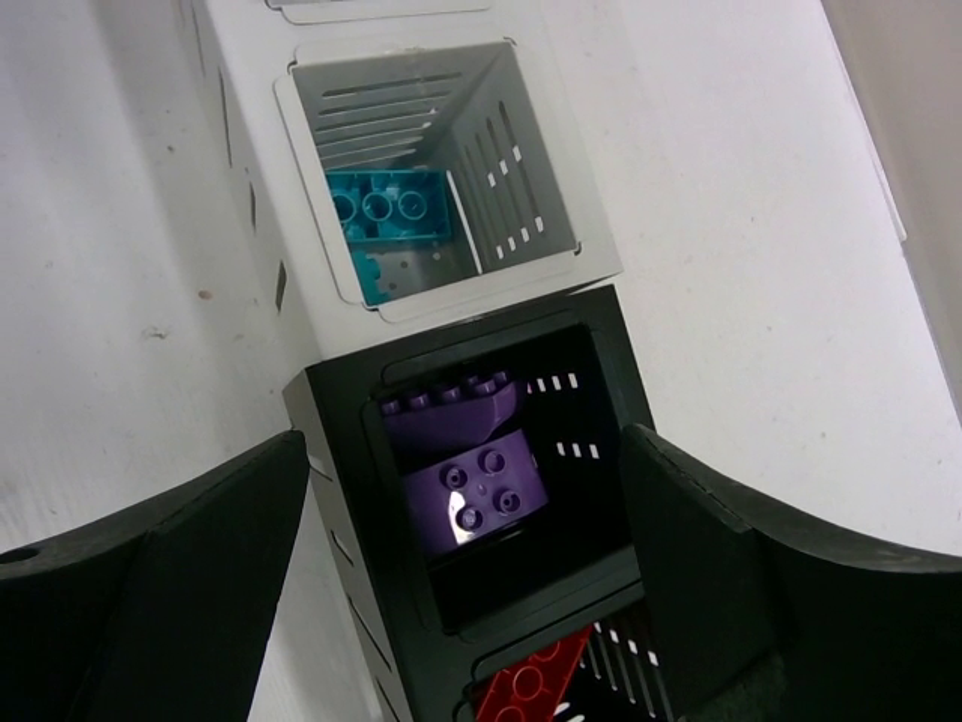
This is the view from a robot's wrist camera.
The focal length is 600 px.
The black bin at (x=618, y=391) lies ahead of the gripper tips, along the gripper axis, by 4.0 cm.
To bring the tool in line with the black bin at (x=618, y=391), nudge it right.
